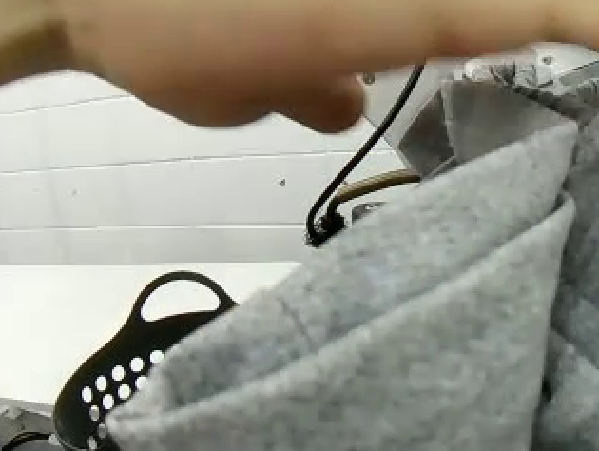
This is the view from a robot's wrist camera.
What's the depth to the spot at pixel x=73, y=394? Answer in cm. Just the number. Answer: 57.8
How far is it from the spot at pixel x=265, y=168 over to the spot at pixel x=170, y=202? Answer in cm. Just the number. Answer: 29.6
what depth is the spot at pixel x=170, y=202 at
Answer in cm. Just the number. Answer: 185.0
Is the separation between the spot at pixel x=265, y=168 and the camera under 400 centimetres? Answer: Yes.
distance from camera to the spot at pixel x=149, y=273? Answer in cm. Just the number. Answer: 139.8
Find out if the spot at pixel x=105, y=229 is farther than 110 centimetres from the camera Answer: Yes.
